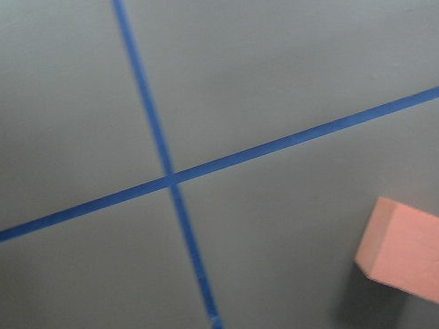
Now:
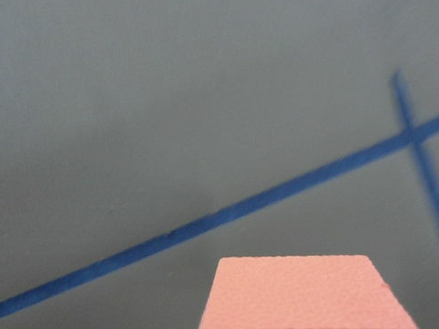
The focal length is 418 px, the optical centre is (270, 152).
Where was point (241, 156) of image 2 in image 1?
out of view
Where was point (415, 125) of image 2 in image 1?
out of view
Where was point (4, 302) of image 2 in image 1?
[292, 140]
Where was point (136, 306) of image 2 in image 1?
[384, 149]
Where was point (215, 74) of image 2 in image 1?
out of view
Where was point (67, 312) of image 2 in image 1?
[336, 150]
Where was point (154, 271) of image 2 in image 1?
[399, 126]
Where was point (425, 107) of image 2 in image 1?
out of view
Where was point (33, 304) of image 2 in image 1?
[312, 143]
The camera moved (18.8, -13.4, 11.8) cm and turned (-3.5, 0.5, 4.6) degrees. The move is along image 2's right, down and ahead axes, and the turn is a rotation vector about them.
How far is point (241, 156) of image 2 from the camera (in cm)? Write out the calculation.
In image 1: out of view, so can't triangulate
Estimated depth ≈ 26.6 cm
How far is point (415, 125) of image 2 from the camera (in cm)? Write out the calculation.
In image 1: out of view, so can't triangulate
Estimated depth ≈ 26.5 cm
